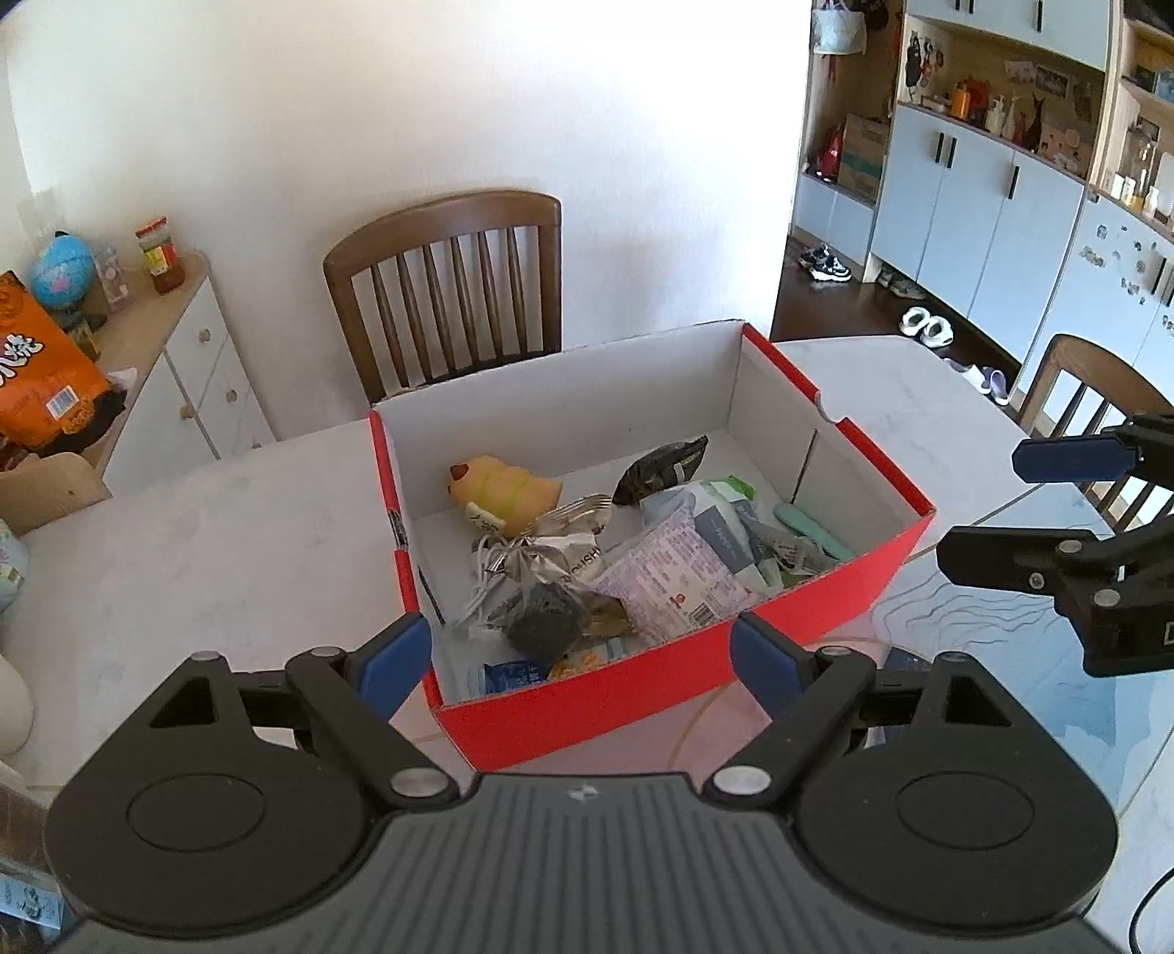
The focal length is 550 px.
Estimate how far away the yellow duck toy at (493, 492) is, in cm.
37.4
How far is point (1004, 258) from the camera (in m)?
1.501
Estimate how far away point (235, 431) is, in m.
0.855
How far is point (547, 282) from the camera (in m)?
1.029
